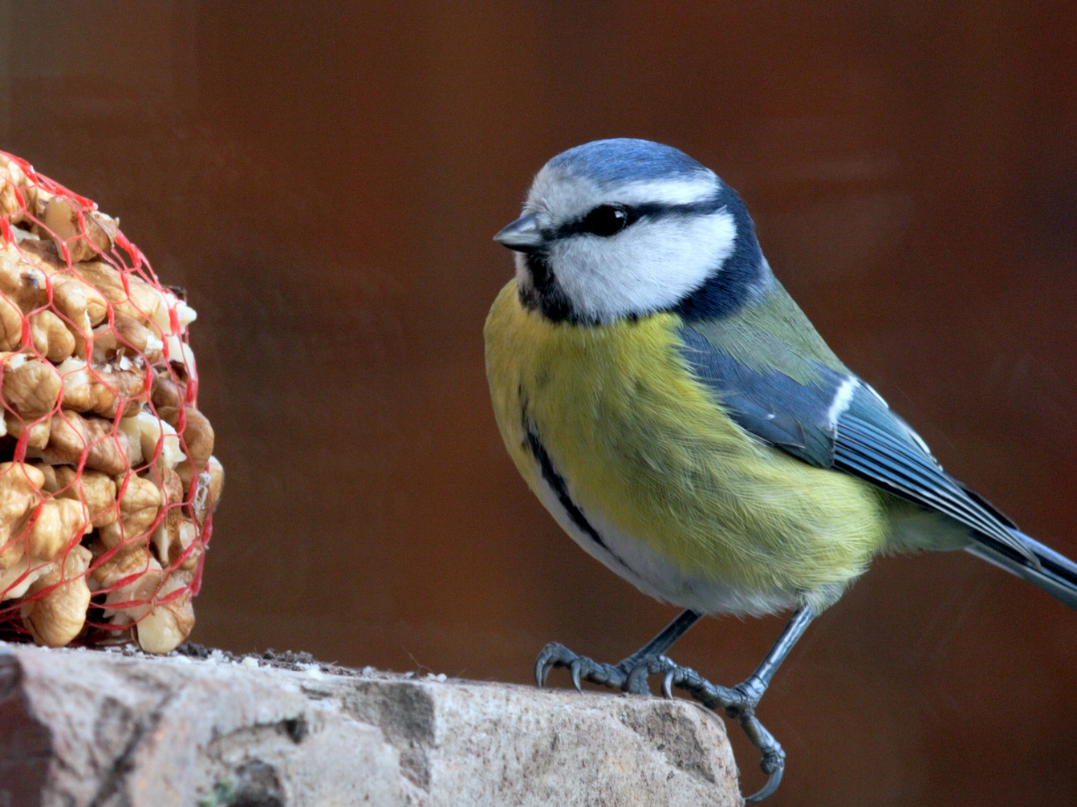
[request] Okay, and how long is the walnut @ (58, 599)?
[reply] 0.6 inches.
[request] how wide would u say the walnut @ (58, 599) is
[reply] 0.3 inches.
